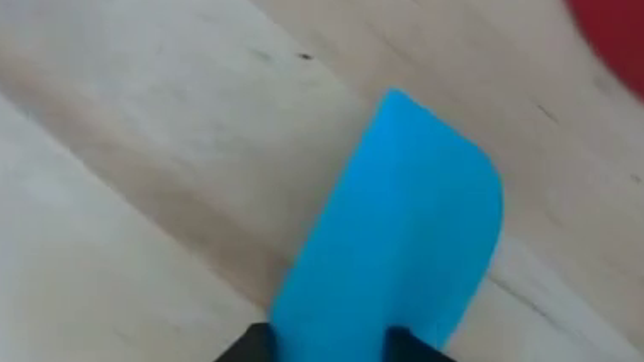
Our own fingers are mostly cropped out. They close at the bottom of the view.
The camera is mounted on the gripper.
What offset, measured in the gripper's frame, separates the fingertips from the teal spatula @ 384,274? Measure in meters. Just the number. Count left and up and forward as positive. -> (-0.010, +0.016, -0.001)
